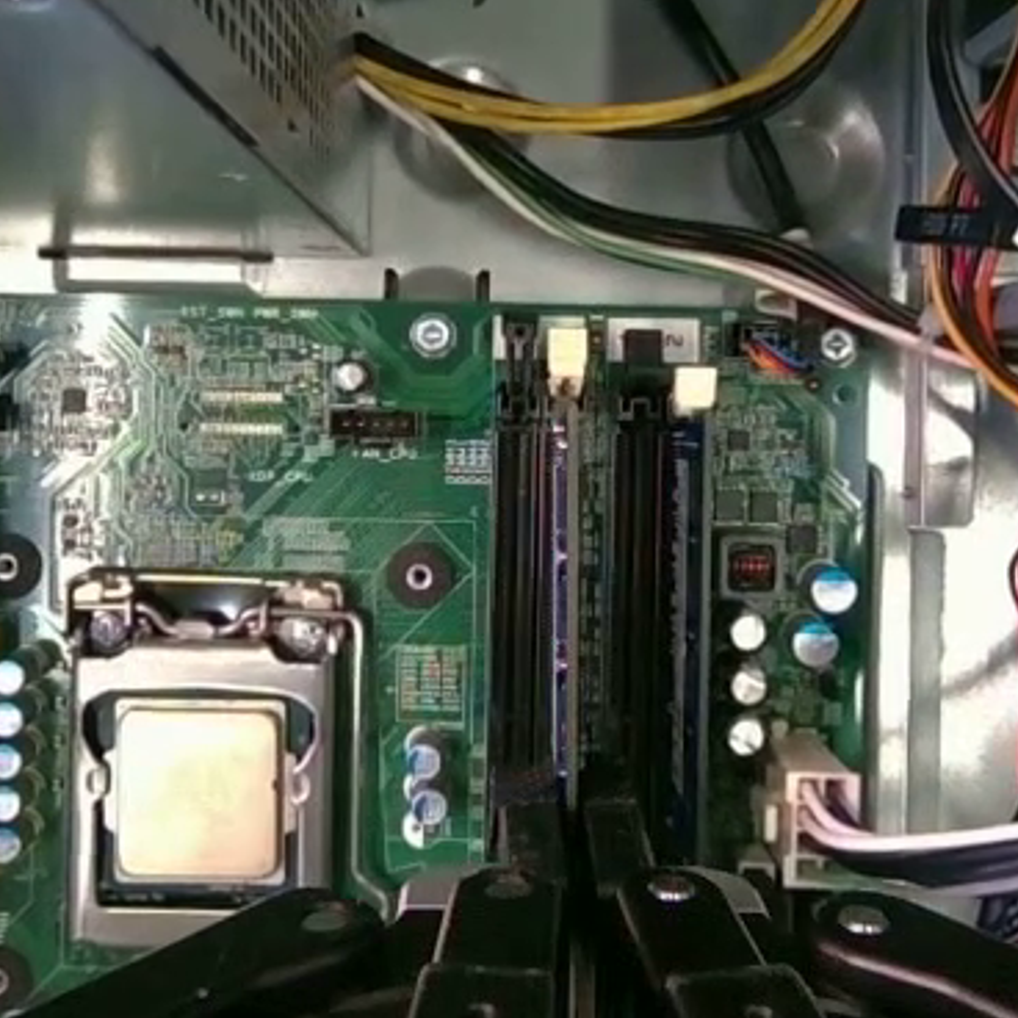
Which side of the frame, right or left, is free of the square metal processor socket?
right
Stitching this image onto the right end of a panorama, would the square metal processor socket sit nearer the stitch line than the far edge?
yes
